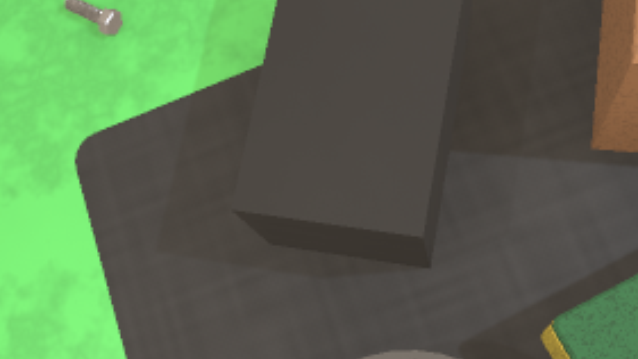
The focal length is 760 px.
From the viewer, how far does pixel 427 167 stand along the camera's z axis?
222 mm

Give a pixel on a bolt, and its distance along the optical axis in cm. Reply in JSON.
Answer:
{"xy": [89, 12], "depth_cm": 30.9}

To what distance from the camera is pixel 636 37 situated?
0.201 m

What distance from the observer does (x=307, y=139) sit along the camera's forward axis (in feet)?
0.758

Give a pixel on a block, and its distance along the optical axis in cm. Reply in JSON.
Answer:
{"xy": [359, 94], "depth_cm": 23.2}

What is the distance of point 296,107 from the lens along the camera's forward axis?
9.24 inches

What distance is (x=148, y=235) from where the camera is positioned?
0.284m

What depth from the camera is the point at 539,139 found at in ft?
0.877

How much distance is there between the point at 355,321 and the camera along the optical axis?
260 mm
